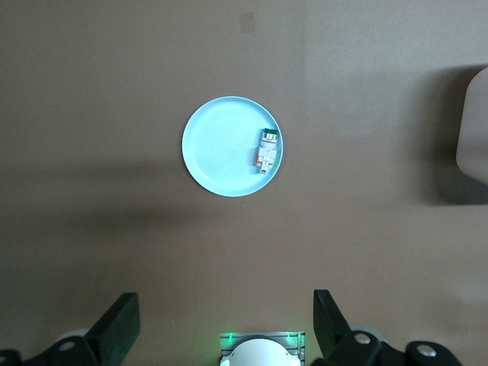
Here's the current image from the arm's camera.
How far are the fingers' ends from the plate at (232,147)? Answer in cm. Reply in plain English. Distance from the fingertips to the plate at (232,147): 41.4 cm.
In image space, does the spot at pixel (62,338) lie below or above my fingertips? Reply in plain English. The spot at pixel (62,338) appears below the fingertips in the photo.
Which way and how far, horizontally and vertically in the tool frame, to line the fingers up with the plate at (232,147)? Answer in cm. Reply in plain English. Go 1.6 cm to the left and 10.0 cm up.
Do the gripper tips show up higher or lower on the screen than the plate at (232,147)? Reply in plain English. In the photo, the gripper tips appear lower than the plate at (232,147).
